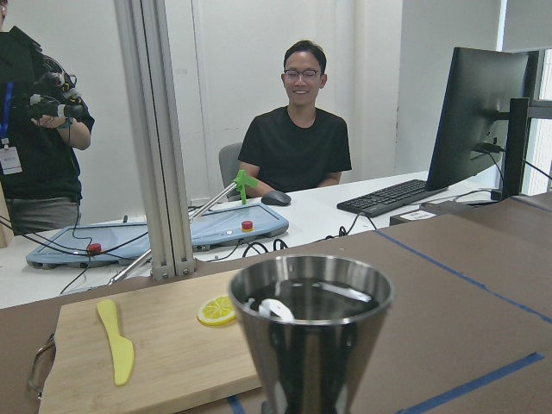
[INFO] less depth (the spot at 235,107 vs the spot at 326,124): The spot at 326,124
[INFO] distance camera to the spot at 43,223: 136 cm
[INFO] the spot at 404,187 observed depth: 142 cm
